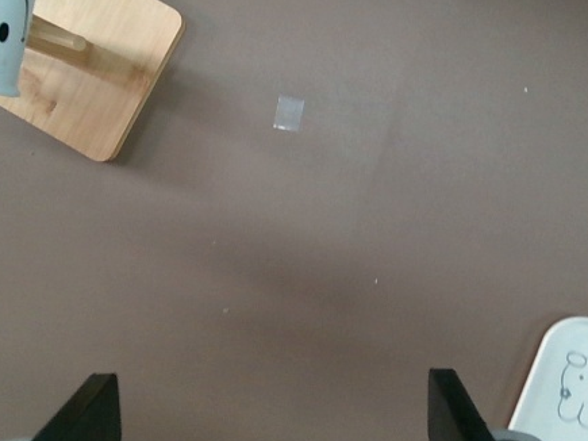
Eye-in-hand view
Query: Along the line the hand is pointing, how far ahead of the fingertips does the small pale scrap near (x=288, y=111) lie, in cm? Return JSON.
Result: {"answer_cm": 33.1}
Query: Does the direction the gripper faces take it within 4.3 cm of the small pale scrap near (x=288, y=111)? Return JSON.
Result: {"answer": false}
